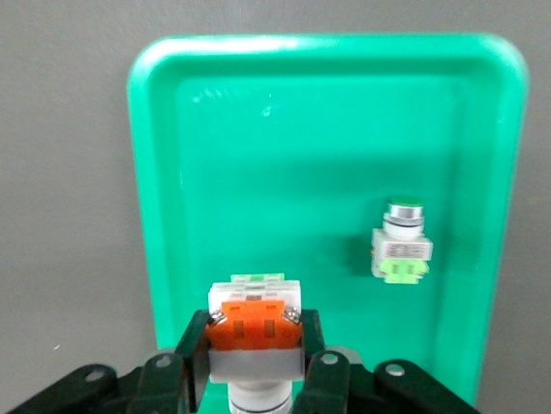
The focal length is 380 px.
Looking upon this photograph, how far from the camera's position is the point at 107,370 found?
0.113 metres

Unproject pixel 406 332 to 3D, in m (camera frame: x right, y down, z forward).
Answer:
(0.115, 0.109, 0.326)

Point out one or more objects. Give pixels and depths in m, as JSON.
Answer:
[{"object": "orange block", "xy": [256, 326], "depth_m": 0.145}, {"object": "green tray", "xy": [258, 114], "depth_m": 0.277}]

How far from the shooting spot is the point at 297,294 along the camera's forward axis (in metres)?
0.152

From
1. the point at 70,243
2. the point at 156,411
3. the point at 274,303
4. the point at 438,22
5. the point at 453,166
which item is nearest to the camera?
the point at 156,411

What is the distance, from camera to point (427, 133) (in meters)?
0.278

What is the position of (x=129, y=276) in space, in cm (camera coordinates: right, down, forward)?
(-12.3, 5.9, 31.7)

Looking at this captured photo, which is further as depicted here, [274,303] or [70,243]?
[70,243]

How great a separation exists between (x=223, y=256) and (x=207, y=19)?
0.177 metres

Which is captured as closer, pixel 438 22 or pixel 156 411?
pixel 156 411

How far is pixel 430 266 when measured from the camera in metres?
0.308

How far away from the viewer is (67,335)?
33.5 centimetres

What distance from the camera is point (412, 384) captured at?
0.102 metres

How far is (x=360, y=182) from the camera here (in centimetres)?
29.0

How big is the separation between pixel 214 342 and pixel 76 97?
222 mm

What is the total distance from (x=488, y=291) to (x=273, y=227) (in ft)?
0.566

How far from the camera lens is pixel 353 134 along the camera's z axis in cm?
27.9

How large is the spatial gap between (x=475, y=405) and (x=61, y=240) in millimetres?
401
